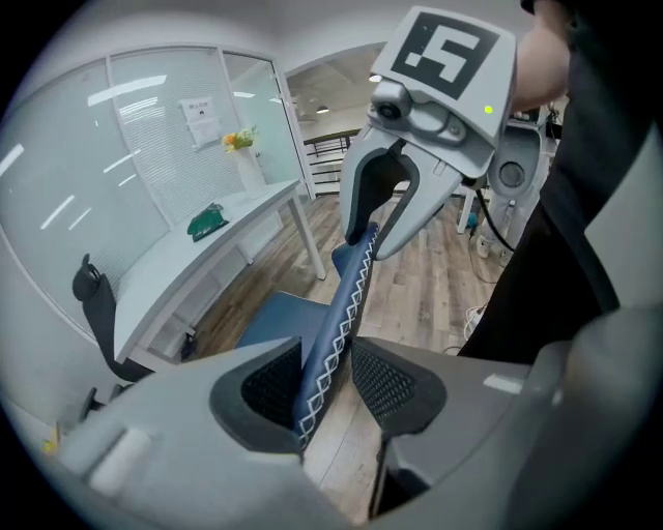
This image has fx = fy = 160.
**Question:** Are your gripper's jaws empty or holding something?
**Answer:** They are holding the edge of a dark blue object between them.

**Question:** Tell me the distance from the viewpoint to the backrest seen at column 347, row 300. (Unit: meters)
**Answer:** Somewhere near 0.11 metres.

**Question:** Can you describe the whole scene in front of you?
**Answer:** You are in a bright indoor room with a wood-look floor, a white table and glass partitions on the left. A second gripper, with a person's arm behind it, is at the far end of a dark blue item that your own jaws also hold. A green item and some yellow-orange flowers can be seen on the left side, and someone in dark clothing is on the right.

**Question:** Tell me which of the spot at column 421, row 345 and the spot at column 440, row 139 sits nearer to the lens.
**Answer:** That's the spot at column 440, row 139.

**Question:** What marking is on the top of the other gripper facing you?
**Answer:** It has a black-and-white square marker with a blocky pattern.

